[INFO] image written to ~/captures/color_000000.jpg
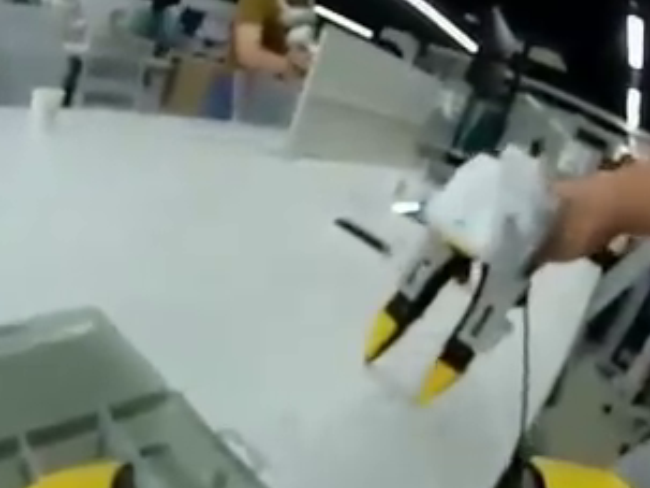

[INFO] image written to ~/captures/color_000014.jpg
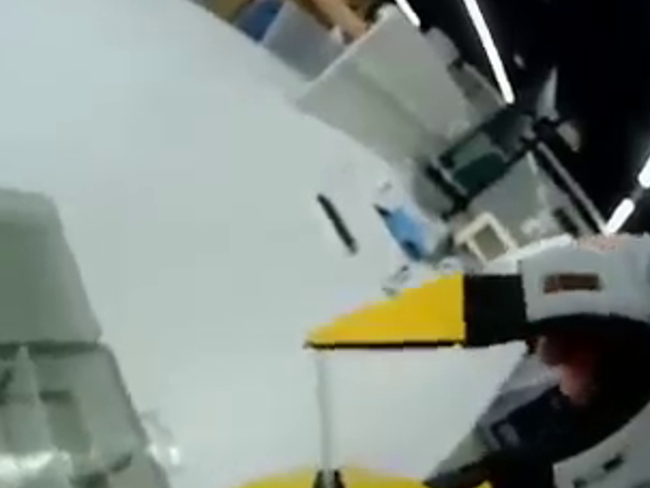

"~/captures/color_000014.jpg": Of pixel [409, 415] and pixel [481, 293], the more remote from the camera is pixel [409, 415].
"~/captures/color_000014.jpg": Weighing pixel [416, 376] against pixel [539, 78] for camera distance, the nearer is pixel [416, 376].
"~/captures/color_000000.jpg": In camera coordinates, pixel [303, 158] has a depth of four feet.
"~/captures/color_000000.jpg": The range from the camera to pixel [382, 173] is five feet.
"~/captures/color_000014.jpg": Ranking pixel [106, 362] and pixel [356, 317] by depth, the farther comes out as pixel [106, 362].
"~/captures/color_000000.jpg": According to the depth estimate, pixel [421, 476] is one foot from the camera.
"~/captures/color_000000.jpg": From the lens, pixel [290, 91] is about five feet away.
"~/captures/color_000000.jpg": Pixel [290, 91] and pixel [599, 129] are fifteen feet apart.
